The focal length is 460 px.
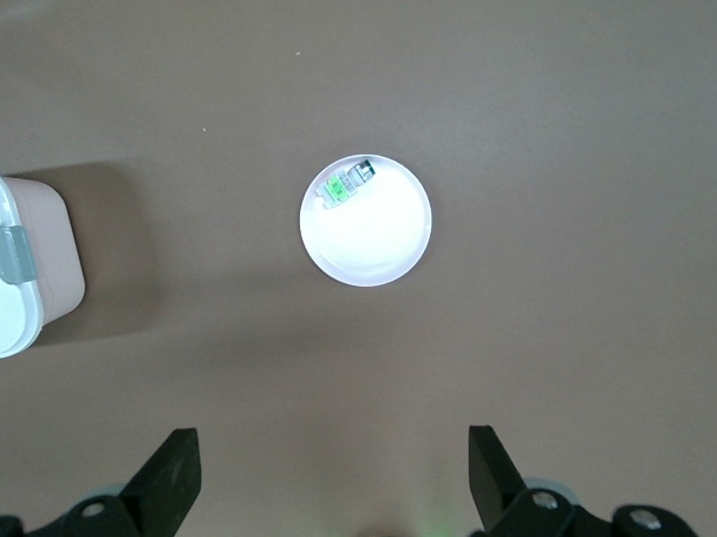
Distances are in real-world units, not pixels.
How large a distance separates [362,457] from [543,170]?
51.3 centimetres

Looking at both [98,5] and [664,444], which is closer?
[98,5]

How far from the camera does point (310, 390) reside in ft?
2.312

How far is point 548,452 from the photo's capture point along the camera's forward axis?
707mm

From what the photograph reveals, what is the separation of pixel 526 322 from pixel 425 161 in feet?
0.920

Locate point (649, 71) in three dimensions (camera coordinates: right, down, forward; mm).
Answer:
(395, -268, 611)

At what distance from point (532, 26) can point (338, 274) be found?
0.428m

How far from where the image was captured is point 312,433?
71.6 centimetres

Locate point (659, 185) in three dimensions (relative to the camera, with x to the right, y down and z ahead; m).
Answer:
(0.426, -0.117, 0.635)

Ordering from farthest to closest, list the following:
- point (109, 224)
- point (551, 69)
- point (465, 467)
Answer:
point (465, 467) > point (109, 224) > point (551, 69)

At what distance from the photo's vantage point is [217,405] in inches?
28.14

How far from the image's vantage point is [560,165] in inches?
25.04

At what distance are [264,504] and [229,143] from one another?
0.570m

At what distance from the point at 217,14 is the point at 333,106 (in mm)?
199

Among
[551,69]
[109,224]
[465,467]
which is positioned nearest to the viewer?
[551,69]

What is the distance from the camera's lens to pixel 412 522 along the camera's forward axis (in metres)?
0.736

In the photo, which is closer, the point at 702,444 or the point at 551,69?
the point at 551,69

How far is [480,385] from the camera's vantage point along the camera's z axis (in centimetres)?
69.3

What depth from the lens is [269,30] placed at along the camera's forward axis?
0.621m

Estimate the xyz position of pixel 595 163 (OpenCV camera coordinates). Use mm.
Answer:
(333, -148, 633)

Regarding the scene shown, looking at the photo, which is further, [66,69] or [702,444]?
[702,444]

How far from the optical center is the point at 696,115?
0.618 m

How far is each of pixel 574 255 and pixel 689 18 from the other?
343 millimetres
